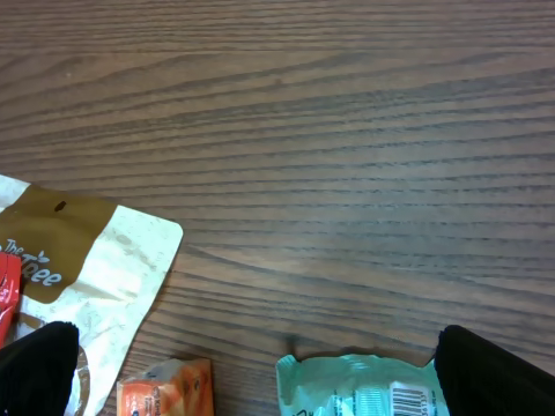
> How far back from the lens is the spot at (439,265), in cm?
18.6
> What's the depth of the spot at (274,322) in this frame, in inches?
7.6
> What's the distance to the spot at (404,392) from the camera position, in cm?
16.1
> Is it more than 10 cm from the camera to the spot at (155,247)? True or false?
true
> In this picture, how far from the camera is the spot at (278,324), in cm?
19.3
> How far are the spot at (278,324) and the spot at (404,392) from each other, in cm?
6.5
